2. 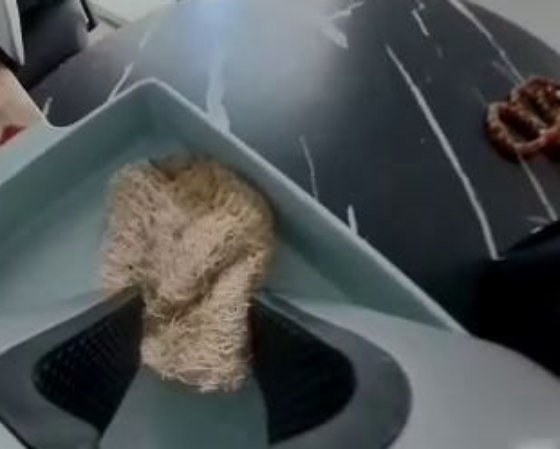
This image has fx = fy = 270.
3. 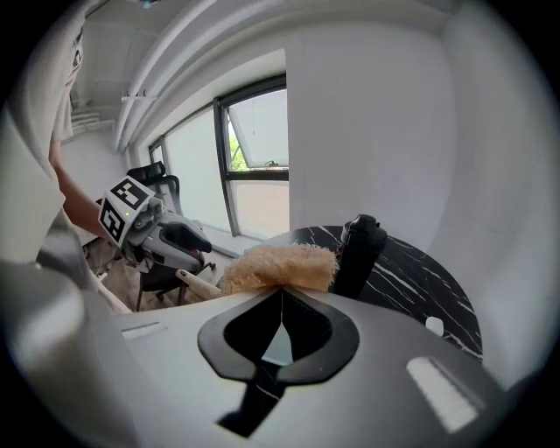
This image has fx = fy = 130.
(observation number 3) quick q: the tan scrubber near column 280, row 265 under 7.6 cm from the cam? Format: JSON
{"estimate": false}
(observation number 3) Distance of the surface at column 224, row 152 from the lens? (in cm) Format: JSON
{"estimate_cm": 135.5}
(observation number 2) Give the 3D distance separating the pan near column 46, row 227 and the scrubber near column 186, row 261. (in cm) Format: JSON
{"estimate_cm": 8.2}
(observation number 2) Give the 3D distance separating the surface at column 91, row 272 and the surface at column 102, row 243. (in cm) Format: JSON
{"estimate_cm": 1.5}
